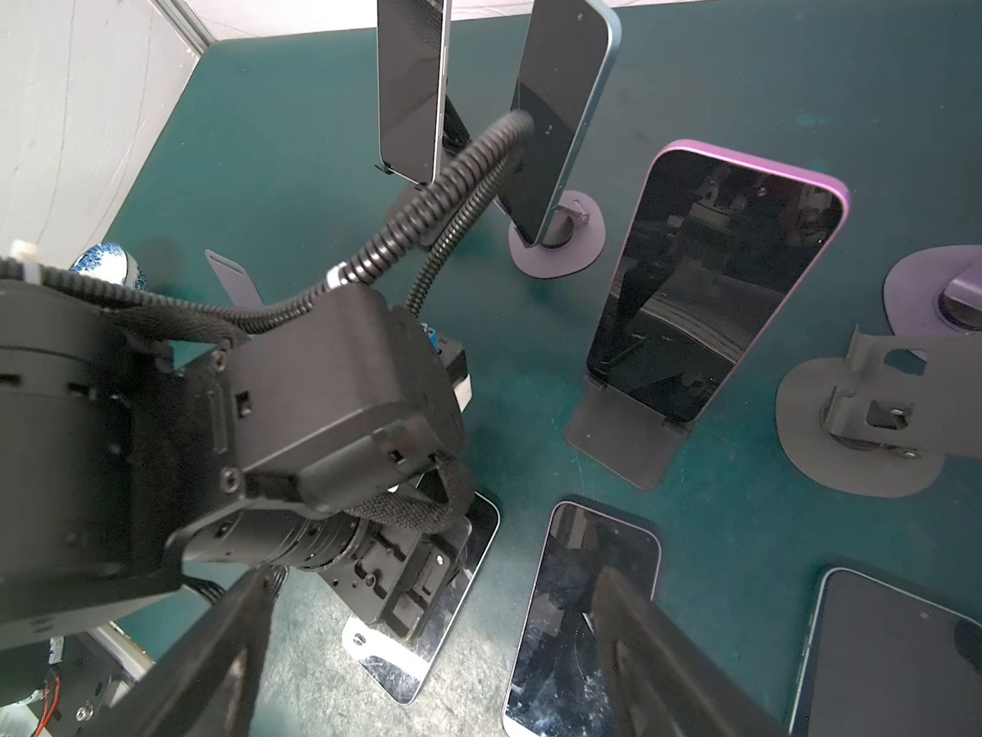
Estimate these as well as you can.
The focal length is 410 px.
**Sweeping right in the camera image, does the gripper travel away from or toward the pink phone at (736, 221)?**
toward

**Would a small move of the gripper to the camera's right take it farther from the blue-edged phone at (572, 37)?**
no

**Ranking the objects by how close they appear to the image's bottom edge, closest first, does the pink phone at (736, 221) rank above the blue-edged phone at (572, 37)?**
yes

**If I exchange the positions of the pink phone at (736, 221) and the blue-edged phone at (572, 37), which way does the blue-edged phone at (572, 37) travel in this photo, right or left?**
right

